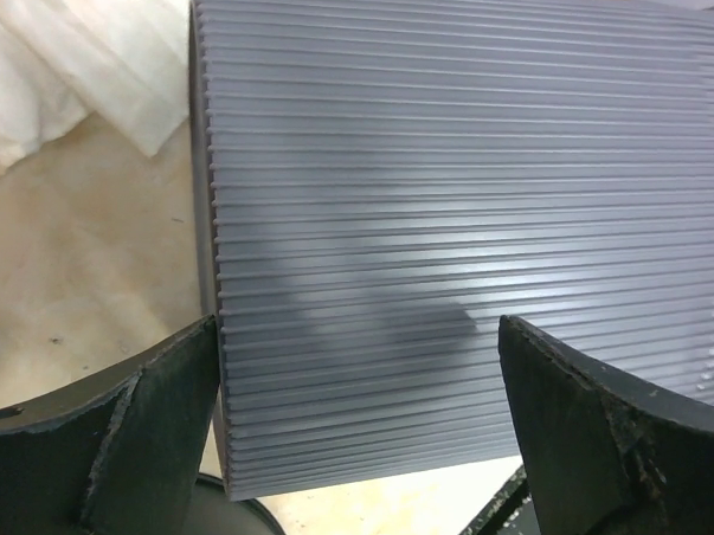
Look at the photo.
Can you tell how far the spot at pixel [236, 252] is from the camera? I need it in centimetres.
13.4 cm from the camera.
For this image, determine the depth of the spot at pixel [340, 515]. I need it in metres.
I'd estimate 0.367 m.
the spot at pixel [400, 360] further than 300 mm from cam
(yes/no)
No.
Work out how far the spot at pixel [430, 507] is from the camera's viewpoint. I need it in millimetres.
The spot at pixel [430, 507] sits about 402 mm away.
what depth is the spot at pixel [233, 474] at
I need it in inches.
It's roughly 5.4 in from the lens.
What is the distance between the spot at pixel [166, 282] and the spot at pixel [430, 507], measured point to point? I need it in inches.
They're about 11.5 in apart.
